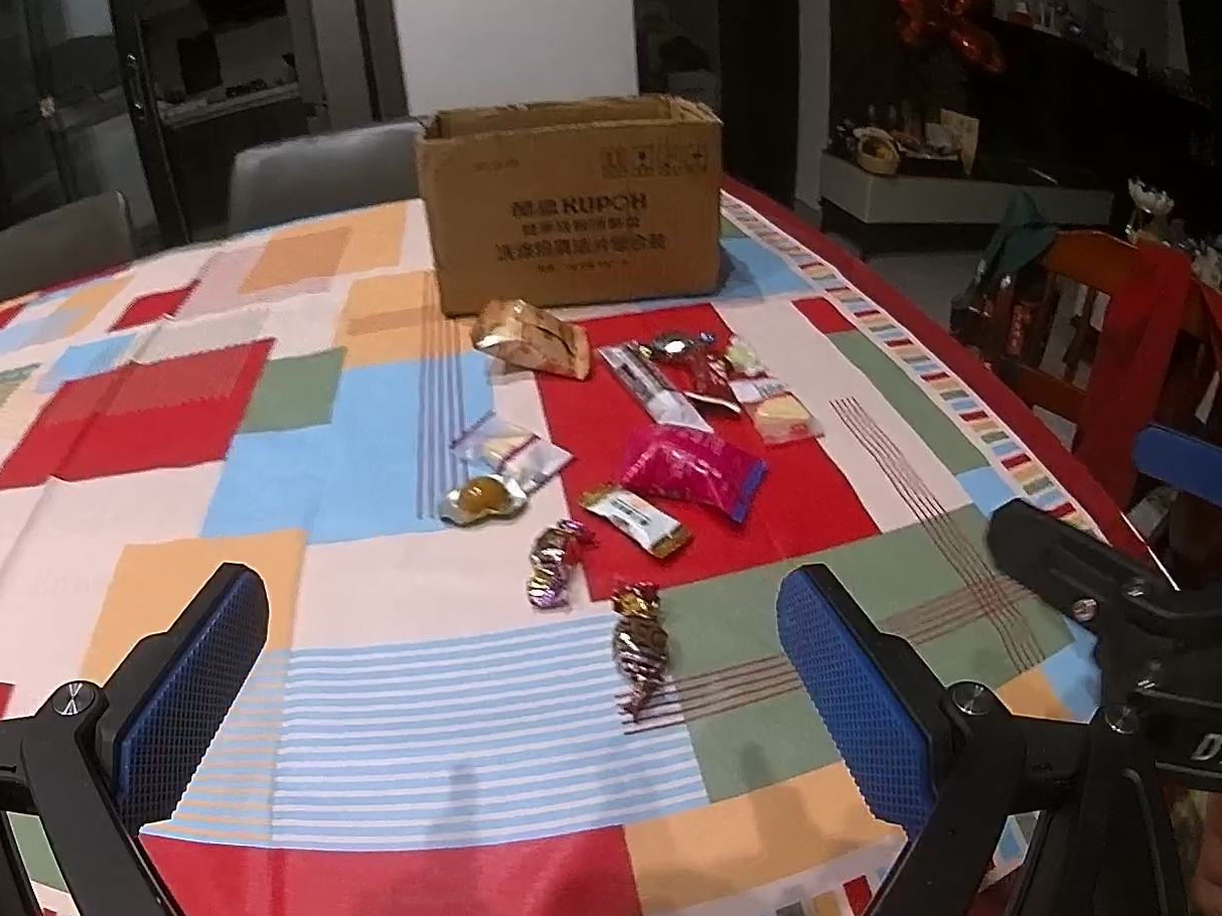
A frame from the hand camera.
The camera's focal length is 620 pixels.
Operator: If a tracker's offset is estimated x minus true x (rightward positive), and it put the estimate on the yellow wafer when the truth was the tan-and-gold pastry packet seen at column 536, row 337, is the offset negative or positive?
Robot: positive
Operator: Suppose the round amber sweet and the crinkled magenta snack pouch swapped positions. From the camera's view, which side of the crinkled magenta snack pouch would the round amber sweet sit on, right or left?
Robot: right
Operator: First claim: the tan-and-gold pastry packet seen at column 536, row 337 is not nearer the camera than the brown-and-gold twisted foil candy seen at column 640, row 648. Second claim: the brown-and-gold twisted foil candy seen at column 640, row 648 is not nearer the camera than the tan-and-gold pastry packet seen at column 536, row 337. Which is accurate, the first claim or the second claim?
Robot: the first claim
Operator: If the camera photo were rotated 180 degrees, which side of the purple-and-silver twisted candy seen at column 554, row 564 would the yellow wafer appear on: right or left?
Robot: left
